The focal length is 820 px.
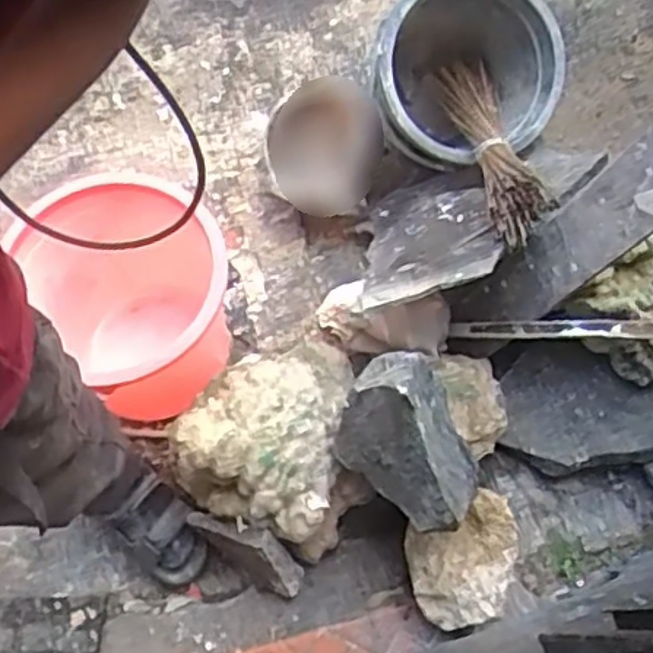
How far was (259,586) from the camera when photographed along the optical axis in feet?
3.74

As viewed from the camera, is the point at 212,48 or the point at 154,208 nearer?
the point at 154,208

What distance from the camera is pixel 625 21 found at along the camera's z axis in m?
1.64

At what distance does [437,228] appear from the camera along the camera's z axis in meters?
1.22

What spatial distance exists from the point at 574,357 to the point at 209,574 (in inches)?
25.68

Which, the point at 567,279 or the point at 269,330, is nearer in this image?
the point at 567,279

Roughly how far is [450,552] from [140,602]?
439 mm

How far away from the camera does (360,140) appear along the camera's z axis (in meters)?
1.47

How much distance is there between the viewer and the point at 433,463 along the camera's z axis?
0.98 m

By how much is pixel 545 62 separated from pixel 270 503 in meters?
0.83

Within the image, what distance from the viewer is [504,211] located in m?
1.09

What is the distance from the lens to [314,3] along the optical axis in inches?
63.31

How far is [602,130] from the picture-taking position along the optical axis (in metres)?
1.55

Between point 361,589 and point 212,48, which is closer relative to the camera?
point 361,589

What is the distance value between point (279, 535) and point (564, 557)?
409 millimetres

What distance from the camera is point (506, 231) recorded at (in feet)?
3.56

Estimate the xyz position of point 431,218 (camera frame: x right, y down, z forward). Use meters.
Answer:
(0.162, -0.166, 1.264)

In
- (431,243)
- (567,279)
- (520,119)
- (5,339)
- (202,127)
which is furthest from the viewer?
(202,127)

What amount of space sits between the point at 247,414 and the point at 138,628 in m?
0.34

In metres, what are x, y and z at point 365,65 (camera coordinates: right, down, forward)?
(0.074, -0.487, 1.531)

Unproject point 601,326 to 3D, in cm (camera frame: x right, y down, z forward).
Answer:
(35.2, 0.0, 104.7)

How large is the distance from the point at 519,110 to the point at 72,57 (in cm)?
109.6

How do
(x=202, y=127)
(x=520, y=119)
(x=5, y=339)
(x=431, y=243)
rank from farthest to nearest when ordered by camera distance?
(x=202, y=127) → (x=520, y=119) → (x=431, y=243) → (x=5, y=339)
